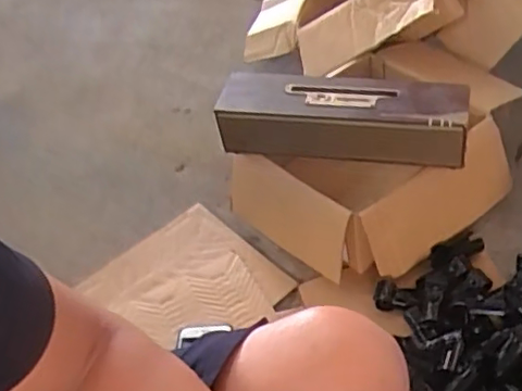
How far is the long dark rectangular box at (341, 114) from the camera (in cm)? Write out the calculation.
Endpoints: (214, 110), (466, 127)
Actual size: about 38.6 cm
Apparent size = sqrt((466 - 214)^2 + (127 - 110)^2) = 253 px
Focal length: about 640 px
Depth = focal length * actual size / apparent size = 640 * 38.6 / 253 = 97.6 cm
